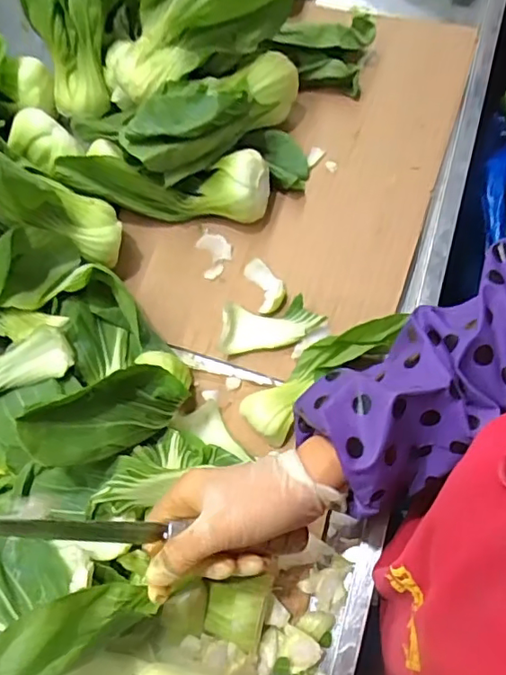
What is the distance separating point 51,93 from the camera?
2.050ft

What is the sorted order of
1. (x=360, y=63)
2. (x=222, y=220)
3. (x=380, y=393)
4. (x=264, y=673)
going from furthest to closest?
(x=360, y=63) > (x=222, y=220) > (x=264, y=673) > (x=380, y=393)

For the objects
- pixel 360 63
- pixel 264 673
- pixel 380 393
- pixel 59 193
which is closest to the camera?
pixel 380 393

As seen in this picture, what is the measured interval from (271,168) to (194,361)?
0.635 feet

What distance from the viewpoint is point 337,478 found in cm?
32.5

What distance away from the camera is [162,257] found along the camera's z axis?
0.571 m

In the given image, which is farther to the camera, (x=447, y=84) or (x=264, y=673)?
(x=447, y=84)

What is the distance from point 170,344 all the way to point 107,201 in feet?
0.460

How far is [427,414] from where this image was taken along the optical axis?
330 mm

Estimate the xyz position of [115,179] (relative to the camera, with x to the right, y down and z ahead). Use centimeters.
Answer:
(-11.6, -12.8, 55.0)

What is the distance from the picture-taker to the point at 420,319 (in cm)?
36.9

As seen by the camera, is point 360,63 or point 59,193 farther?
point 360,63

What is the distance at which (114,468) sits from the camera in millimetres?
404

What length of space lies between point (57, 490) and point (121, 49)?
1.337 ft

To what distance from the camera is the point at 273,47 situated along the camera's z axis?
0.581 m

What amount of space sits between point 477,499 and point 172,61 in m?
0.473

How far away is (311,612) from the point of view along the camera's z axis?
41.3cm

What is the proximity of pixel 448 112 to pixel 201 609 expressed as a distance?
52.9 cm

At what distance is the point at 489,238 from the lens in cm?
56.8

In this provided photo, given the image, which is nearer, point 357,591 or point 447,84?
point 357,591

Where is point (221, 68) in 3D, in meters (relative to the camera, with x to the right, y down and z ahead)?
(-0.022, -0.228, 0.573)

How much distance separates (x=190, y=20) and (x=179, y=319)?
0.804 feet

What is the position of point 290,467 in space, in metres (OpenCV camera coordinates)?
(0.024, 0.081, 0.330)
